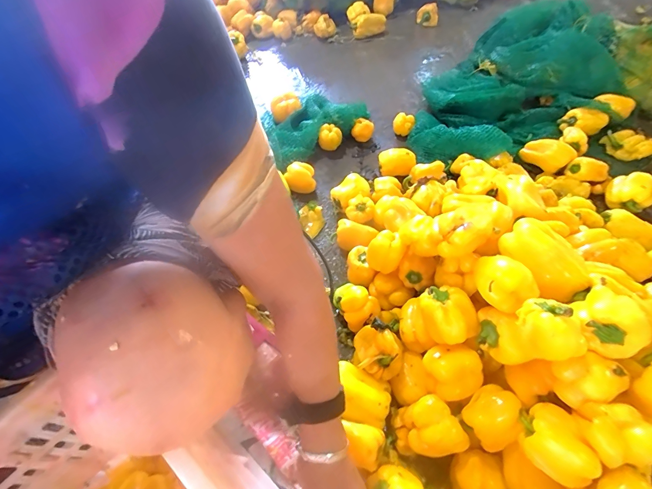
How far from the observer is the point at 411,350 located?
0.566m

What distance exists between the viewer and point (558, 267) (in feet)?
1.674

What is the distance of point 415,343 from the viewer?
557 millimetres

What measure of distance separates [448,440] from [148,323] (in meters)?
0.445

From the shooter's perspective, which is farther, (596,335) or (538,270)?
(538,270)

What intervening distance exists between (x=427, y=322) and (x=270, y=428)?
0.296 meters

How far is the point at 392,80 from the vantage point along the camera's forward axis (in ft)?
4.222

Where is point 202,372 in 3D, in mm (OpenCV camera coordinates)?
(-72, 75, 194)

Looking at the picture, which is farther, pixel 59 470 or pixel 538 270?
pixel 538 270

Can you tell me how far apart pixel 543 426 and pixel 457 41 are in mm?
1457

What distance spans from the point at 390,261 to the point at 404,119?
1.850 ft

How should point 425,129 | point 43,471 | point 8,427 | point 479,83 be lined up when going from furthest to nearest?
1. point 479,83
2. point 425,129
3. point 43,471
4. point 8,427

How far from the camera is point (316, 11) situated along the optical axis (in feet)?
4.633

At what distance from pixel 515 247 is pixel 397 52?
46.83 inches

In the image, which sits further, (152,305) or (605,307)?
(605,307)

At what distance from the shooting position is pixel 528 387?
45.3 cm

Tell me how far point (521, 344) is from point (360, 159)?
0.653 meters

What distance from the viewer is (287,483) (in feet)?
1.610

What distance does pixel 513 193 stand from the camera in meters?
0.624

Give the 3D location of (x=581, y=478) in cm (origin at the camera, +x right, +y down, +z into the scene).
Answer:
(28.0, 25.7, 37.2)

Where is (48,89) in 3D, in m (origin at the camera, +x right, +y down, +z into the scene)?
(-0.118, -0.066, 0.139)

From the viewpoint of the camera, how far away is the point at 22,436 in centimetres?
31.1

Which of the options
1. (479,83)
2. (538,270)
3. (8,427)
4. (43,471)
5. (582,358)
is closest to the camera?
(8,427)
